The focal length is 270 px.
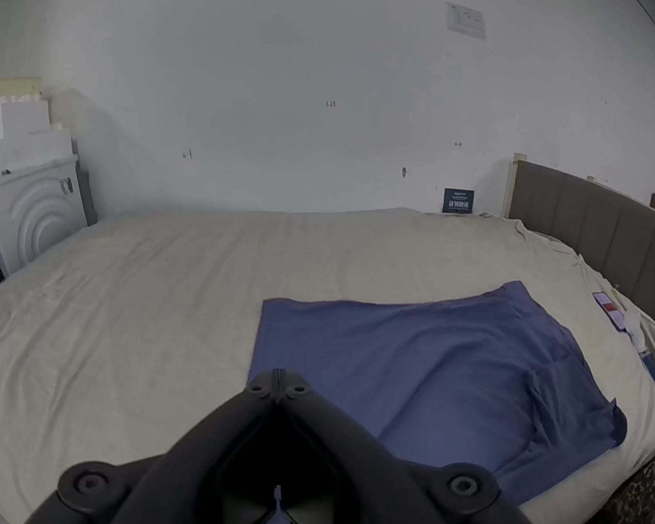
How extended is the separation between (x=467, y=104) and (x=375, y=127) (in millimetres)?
489

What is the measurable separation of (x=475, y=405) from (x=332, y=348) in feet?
0.81

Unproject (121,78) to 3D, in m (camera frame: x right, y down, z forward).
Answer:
(-0.930, -0.885, 0.827)

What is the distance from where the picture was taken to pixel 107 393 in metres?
0.28

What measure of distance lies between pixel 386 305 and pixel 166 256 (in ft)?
1.95

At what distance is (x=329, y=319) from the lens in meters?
0.49

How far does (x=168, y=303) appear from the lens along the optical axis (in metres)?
0.49

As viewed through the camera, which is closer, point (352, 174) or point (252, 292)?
point (252, 292)

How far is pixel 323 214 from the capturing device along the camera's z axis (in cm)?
109.1

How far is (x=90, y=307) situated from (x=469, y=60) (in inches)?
65.89

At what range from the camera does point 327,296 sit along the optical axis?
562 millimetres

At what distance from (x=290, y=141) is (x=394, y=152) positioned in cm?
45.6

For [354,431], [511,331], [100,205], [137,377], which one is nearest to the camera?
[354,431]

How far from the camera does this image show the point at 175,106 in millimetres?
944

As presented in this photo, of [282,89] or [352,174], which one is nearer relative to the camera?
[282,89]

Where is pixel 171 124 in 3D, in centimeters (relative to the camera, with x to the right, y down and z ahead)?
(-67.7, -62.6, 97.7)

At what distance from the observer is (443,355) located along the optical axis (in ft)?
1.39

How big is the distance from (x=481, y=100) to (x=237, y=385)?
1.46 m

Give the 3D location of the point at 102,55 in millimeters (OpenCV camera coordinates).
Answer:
(-1049, -1036, 739)

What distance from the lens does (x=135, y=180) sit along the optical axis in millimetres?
1065

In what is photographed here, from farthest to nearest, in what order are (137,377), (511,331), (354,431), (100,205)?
(100,205) → (511,331) → (137,377) → (354,431)

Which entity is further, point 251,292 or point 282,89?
point 282,89

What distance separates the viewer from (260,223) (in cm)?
96.3
